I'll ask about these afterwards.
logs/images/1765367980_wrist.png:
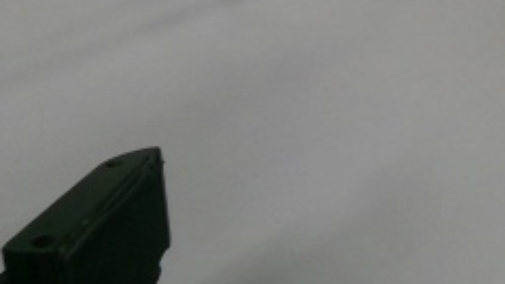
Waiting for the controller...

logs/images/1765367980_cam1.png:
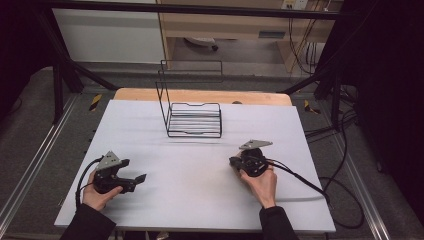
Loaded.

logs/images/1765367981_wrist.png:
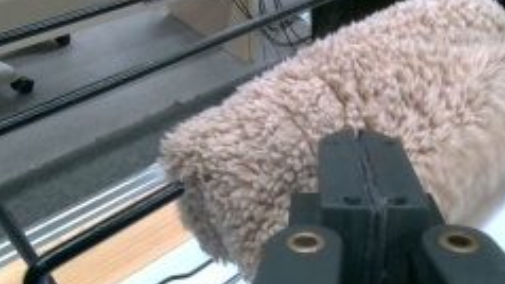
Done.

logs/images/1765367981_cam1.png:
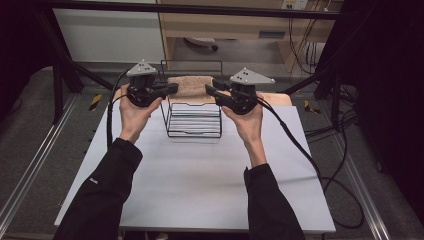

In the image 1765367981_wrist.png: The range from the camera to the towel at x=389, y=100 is 128 mm.
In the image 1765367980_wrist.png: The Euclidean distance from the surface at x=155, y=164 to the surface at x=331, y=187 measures 77 mm.
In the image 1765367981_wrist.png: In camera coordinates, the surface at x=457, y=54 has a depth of 144 mm.
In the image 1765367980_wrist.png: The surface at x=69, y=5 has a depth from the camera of 209 mm.
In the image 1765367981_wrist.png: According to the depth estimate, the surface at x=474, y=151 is 134 mm from the camera.
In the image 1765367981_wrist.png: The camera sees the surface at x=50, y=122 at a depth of 1562 mm.
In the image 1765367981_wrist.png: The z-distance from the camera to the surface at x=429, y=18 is 145 mm.
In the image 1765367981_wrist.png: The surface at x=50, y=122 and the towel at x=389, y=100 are 1589 mm apart.
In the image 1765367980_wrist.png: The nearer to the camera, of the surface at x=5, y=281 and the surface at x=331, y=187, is the surface at x=5, y=281.
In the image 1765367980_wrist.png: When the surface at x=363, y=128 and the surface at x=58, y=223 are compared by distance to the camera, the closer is the surface at x=58, y=223.
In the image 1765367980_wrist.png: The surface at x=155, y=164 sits 91 mm from the camera.
